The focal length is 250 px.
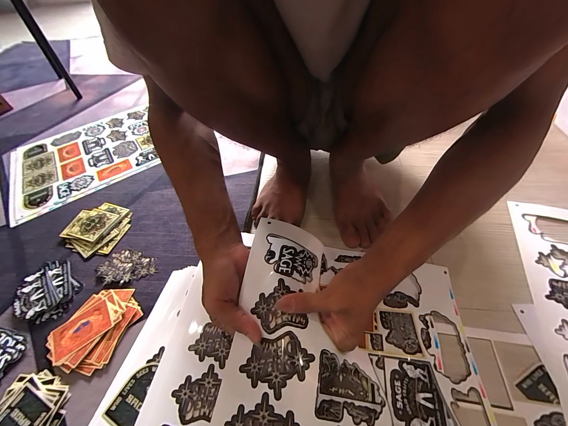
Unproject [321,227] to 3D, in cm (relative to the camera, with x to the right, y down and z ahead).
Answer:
(6.9, 2.7, 47.0)

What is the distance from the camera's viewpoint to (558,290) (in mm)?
359

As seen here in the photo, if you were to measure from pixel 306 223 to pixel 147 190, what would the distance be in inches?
13.87

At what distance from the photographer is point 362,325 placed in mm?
274

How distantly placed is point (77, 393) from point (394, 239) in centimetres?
43.6

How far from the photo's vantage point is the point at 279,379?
247 millimetres

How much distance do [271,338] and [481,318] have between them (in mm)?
294

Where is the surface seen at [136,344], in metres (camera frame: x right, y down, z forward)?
(-0.199, 0.177, 0.342)

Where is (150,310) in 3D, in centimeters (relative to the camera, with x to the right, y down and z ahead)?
(-19.9, 14.4, 37.7)

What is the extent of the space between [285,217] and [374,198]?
16.4 centimetres

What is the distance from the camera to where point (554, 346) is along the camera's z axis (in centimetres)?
32.0

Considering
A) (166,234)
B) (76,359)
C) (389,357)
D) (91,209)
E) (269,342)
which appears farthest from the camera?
(91,209)

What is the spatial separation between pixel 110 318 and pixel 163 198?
0.243 meters

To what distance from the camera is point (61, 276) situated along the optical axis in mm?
420

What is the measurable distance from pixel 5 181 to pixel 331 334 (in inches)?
31.28

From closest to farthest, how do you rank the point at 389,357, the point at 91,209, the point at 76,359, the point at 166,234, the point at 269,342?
the point at 269,342, the point at 389,357, the point at 76,359, the point at 166,234, the point at 91,209

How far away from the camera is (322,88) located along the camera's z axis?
37.1 centimetres

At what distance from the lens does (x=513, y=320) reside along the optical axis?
0.343 meters

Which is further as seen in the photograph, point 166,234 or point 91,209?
point 91,209

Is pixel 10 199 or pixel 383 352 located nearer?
pixel 383 352

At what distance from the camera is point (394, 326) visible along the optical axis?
0.330m

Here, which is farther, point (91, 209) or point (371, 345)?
point (91, 209)

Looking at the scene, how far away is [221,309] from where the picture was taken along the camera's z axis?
270 mm
